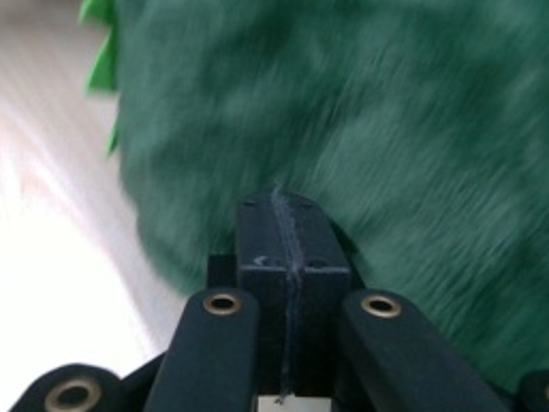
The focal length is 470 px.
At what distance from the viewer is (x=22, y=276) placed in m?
0.158

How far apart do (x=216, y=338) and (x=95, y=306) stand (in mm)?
105

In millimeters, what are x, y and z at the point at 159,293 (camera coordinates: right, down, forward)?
(-38, 29, 151)

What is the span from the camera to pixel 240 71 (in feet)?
0.321

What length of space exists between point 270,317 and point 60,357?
10.1 centimetres

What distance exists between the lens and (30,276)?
0.518ft

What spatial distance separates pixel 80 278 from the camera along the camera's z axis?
156 mm

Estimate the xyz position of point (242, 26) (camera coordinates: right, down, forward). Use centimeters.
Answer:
(-0.8, -4.2, 10.7)

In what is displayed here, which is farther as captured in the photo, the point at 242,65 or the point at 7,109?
the point at 7,109

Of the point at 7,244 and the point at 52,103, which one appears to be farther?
the point at 52,103

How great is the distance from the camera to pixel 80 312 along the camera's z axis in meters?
0.150

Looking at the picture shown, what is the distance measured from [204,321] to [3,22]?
24.3 cm

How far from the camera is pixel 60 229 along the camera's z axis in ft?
0.545

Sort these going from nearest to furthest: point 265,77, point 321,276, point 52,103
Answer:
1. point 321,276
2. point 265,77
3. point 52,103

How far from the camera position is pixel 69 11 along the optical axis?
22.8 centimetres

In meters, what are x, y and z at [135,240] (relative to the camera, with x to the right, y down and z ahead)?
(-0.050, 0.012, 0.161)

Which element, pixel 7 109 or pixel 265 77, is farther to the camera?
pixel 7 109

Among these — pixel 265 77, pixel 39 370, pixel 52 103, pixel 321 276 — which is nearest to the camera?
pixel 321 276

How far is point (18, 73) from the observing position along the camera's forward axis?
0.209m

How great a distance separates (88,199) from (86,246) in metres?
0.020

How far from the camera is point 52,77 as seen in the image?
206 millimetres

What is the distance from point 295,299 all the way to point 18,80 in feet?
0.647

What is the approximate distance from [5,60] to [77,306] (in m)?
0.141
